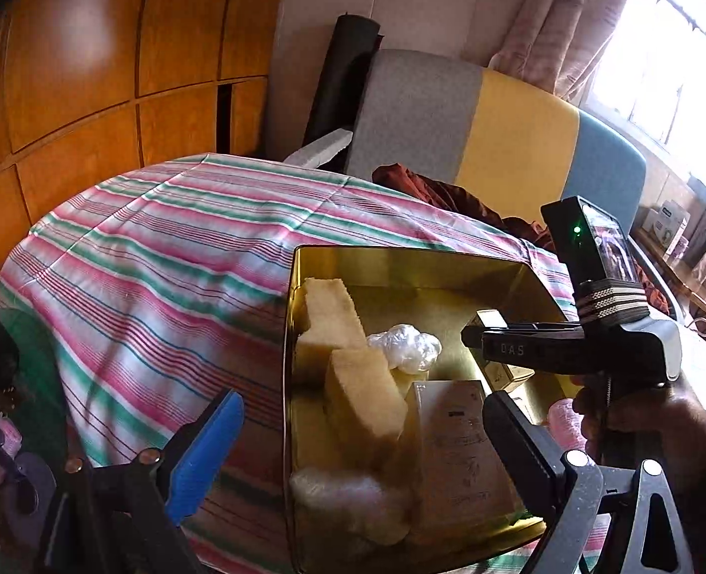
depth to pixel (467, 245) - 44.3 centimeters
pixel (291, 221) compared to pixel (358, 128), nearer - Pixel (291, 221)
nearest pick (pixel (329, 328), pixel (192, 320)) - Pixel (329, 328)
